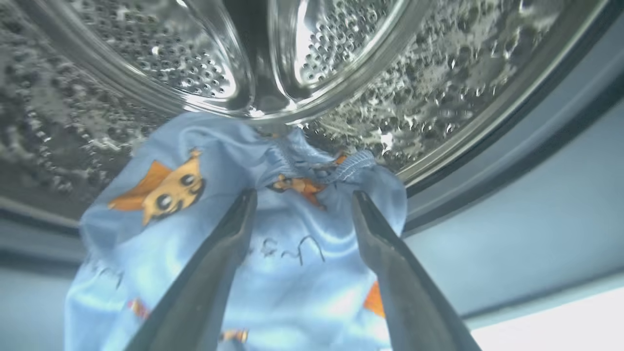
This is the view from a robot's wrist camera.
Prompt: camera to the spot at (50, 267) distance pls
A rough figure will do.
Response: about 5 inches

